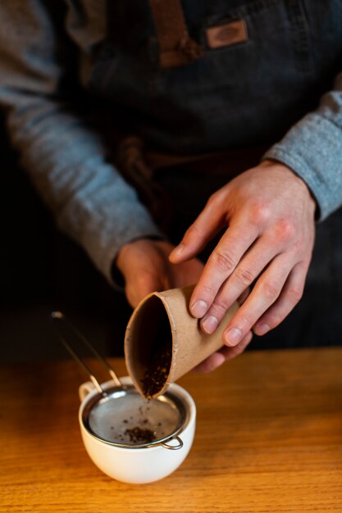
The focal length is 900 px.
What's the minimum gripper opening that fits around the cardboard cup seen at x=171, y=330 in mm? 66 millimeters
I'm wondering whether the white ceramic cup seen at x=134, y=456 is less wide than 34 millimeters. (Y/N) N
How far is the white ceramic cup seen at x=134, y=456 from where the picture was taken in mm? 677 millimeters
